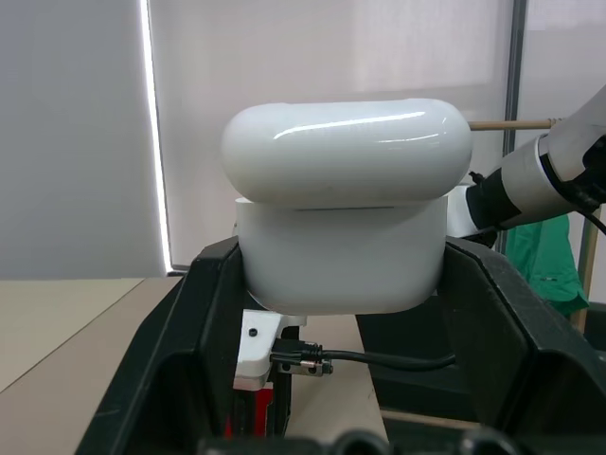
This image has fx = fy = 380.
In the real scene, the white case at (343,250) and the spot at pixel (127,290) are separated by 62.9cm, point to point.
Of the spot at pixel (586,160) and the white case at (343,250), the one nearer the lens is the white case at (343,250).
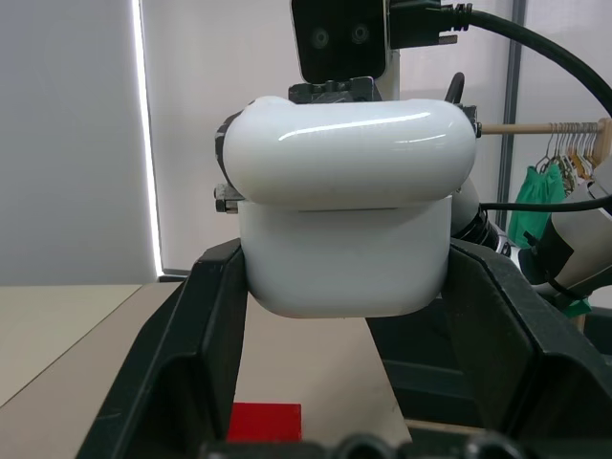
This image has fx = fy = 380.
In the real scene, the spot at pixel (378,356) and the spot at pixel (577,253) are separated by 24.1cm, point to point.
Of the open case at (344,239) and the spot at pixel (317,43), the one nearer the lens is the open case at (344,239).
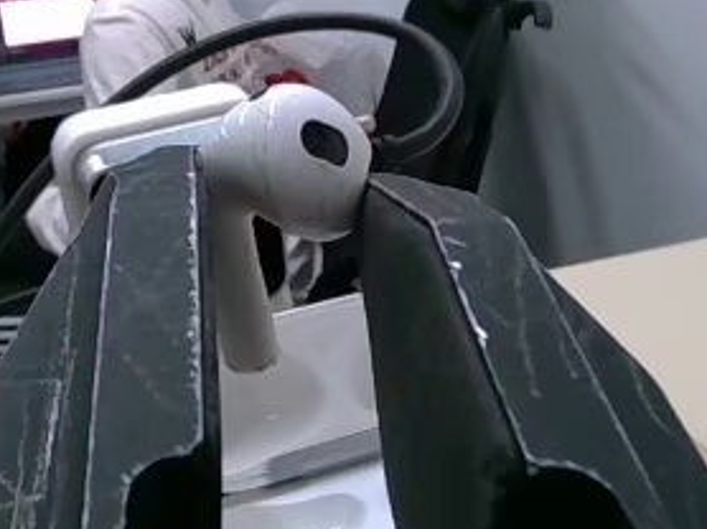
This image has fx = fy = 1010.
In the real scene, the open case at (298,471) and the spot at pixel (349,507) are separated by 4.6cm, point to point.
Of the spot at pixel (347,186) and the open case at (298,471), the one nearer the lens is the spot at pixel (347,186).
